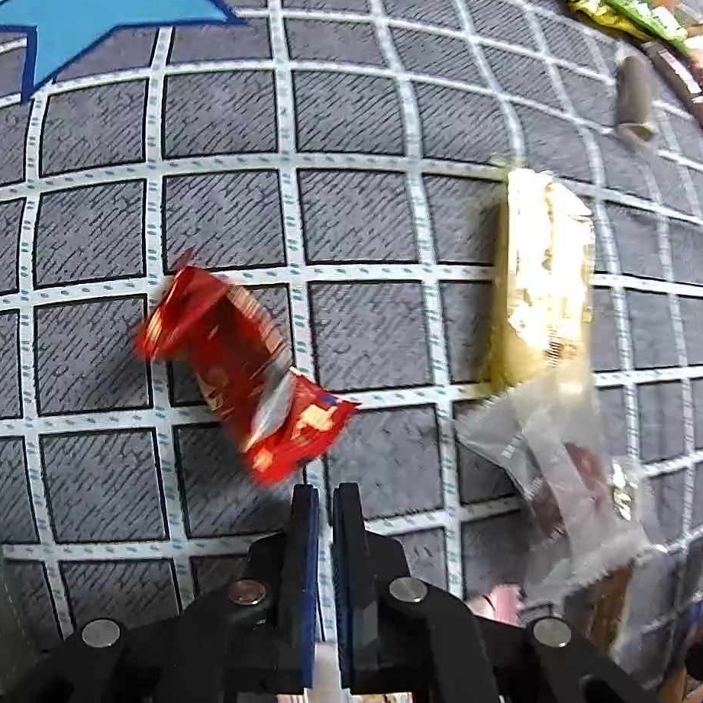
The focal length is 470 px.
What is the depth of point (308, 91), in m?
0.120
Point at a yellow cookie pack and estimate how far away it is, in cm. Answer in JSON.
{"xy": [543, 272], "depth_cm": 12.7}
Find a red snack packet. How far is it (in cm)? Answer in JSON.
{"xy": [249, 367], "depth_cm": 11.2}
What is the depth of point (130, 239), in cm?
10.9
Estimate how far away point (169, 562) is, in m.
0.108
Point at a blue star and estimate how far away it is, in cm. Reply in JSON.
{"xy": [103, 5], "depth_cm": 11.1}
